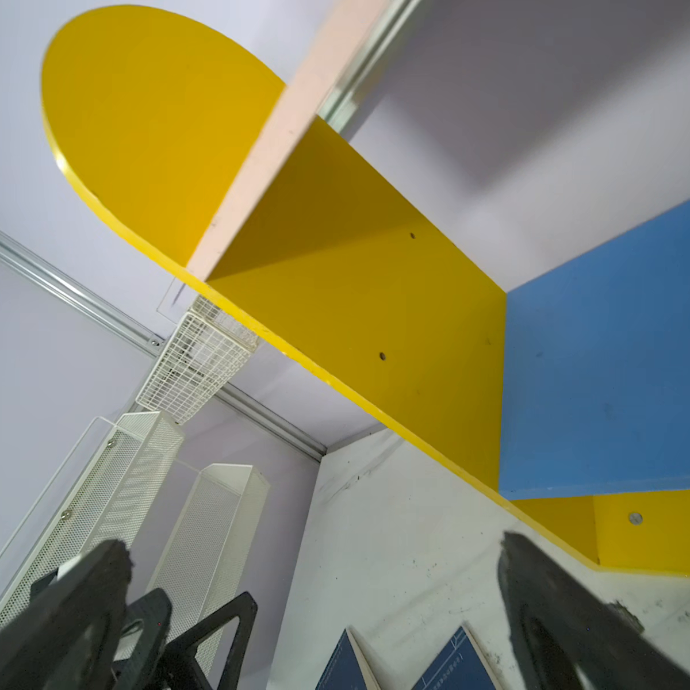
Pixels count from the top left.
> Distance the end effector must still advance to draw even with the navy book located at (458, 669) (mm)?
136 millimeters
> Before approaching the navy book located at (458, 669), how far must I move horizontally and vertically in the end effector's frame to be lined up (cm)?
right 15.0 centimeters / down 35.6 centimeters
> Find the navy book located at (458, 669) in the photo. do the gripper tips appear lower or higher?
higher
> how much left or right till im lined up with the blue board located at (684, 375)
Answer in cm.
right 22.2 centimeters
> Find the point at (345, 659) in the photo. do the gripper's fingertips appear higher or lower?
higher
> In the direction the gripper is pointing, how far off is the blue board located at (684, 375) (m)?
0.127 meters
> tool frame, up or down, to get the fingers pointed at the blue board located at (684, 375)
down
